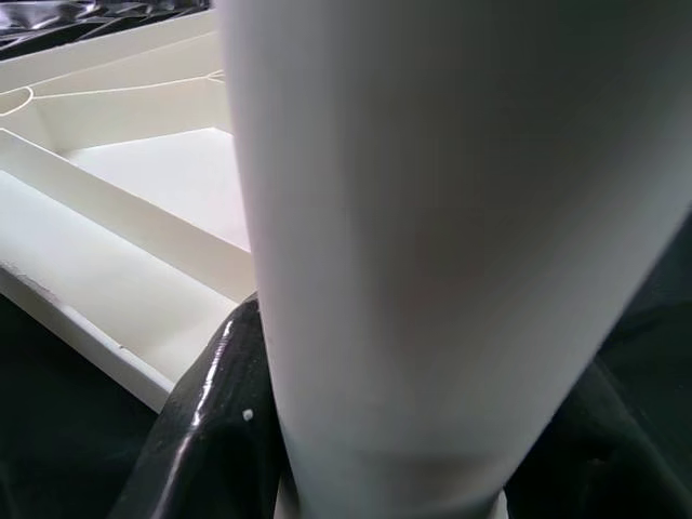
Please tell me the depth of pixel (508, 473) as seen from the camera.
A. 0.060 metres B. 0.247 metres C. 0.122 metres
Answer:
A. 0.060 metres
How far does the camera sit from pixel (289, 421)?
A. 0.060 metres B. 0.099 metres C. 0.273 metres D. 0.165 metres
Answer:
A. 0.060 metres
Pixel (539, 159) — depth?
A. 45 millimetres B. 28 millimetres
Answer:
A. 45 millimetres
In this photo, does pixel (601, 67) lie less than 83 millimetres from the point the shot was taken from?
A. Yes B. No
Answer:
A. Yes
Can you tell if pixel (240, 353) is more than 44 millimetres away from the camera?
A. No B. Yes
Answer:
B. Yes
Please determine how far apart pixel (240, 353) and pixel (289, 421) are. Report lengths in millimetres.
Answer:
12 millimetres
